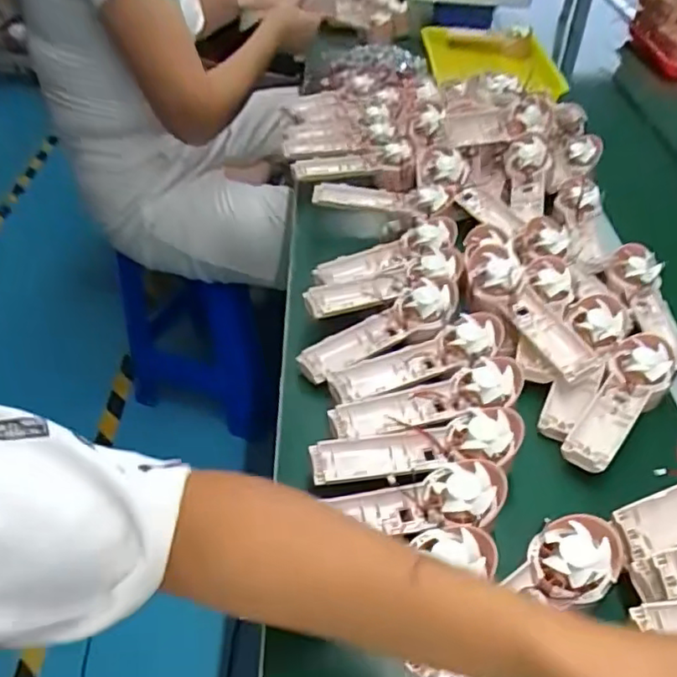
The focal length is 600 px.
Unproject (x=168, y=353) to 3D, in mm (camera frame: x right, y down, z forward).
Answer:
(-451, 63, 1731)

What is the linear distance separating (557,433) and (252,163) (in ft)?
3.56

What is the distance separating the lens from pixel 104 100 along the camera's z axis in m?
1.07

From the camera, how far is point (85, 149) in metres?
1.15

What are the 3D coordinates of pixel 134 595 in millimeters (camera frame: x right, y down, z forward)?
(-104, 134, 302)

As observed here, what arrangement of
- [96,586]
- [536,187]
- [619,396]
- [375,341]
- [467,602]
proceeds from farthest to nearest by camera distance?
[536,187]
[375,341]
[619,396]
[96,586]
[467,602]

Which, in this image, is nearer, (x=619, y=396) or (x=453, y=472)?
(x=453, y=472)

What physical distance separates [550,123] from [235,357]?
3.261ft

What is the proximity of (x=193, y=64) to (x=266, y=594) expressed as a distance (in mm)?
888

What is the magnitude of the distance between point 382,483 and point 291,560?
18.3cm

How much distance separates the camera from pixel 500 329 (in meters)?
0.59

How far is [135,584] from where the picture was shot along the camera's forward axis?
0.991ft

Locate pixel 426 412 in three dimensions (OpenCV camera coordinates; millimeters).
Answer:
(84, 72, 546)

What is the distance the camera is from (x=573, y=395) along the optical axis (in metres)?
0.56

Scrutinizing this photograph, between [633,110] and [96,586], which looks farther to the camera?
[633,110]

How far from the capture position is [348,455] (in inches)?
19.60

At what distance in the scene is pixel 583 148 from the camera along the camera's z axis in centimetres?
92.2

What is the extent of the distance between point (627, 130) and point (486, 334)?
1.29 m

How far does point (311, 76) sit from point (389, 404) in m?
0.89

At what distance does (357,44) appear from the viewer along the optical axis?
142.3 cm

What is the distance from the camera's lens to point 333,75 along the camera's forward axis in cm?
121.7

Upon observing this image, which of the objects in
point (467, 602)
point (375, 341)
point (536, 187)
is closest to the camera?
point (467, 602)

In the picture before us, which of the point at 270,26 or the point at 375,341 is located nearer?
the point at 375,341
